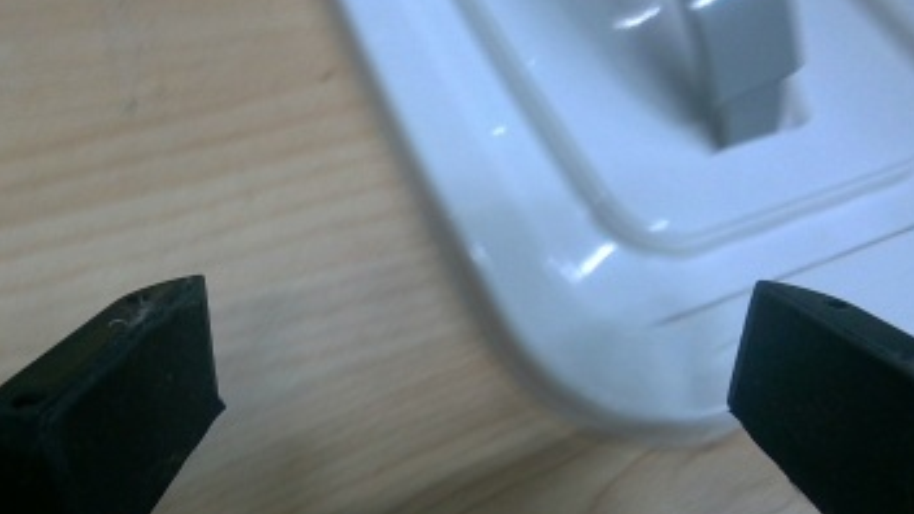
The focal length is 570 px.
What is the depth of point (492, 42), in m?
0.163
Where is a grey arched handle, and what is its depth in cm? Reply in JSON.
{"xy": [736, 1], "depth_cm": 12.8}
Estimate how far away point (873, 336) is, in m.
0.069
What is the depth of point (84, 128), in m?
0.152
